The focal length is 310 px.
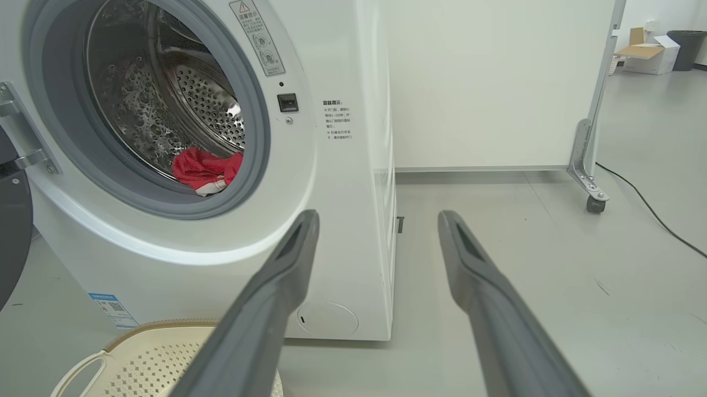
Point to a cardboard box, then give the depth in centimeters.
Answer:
(649, 55), 198.1 centimeters

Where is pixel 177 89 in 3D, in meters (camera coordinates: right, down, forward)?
(-0.395, -0.246, 0.689)

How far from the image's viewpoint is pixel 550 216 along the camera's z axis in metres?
0.822

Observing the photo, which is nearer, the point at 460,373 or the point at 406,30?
the point at 460,373

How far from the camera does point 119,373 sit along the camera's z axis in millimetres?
460

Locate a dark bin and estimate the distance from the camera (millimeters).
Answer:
(687, 46), 1907 millimeters

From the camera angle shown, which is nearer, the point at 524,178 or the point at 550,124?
the point at 550,124

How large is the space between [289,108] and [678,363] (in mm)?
720

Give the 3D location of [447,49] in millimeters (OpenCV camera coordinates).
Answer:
(246, -389, 775)

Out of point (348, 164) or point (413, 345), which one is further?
point (413, 345)

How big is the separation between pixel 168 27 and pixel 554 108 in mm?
958

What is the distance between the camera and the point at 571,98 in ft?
2.594

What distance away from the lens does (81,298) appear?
74.2 centimetres

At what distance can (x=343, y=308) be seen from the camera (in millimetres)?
492

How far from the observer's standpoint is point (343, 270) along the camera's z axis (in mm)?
446

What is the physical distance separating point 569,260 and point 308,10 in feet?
2.435

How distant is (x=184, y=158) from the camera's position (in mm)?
506

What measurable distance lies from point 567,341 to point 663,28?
296.5 cm

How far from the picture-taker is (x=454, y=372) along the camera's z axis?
50.1cm
